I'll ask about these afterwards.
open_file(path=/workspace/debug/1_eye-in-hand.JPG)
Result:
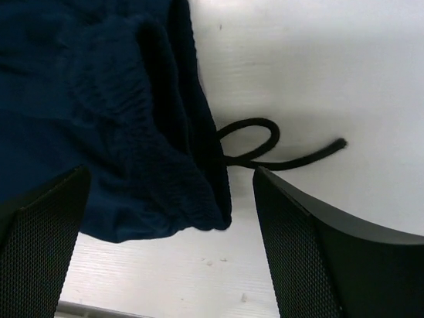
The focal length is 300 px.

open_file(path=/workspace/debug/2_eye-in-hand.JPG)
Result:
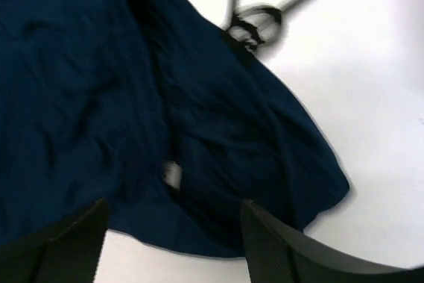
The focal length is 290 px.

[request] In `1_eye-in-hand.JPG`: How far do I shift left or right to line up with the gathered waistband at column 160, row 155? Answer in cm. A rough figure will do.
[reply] 1 cm to the left
